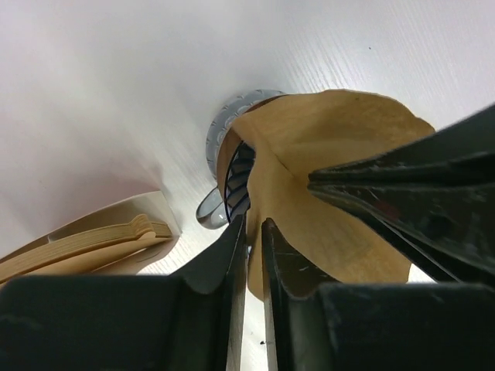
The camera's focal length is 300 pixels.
**Question:** How far off is the filter seen at (325,154) from the hand's fingertips?
[A] 5.4 cm
[B] 10.2 cm
[C] 2.8 cm
[D] 1.5 cm
**Answer:** [A] 5.4 cm

